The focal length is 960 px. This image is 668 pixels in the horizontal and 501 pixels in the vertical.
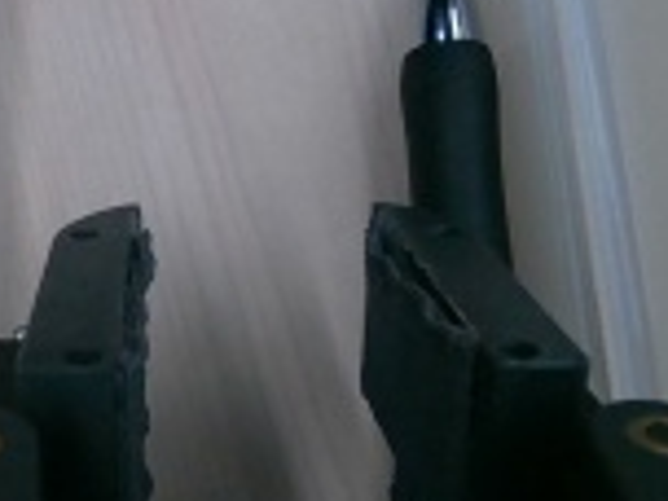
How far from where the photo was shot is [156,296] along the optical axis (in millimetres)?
119

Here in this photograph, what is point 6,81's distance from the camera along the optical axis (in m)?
0.12

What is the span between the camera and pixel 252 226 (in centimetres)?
12.3

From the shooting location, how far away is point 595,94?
0.13 meters

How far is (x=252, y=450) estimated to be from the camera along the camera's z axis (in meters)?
0.12

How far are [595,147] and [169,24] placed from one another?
2.30 inches

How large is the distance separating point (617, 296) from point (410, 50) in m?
0.04

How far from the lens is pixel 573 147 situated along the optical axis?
0.13 metres

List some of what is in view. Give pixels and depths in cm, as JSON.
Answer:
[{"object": "pen", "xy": [463, 107], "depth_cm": 12.0}]

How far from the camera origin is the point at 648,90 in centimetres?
13.5

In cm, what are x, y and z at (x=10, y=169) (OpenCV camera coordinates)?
(-4.2, -1.1, 12.0)

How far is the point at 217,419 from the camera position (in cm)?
11.7

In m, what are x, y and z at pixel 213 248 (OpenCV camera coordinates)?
(-0.016, 0.000, 0.121)

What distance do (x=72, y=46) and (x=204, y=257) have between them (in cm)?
3.4
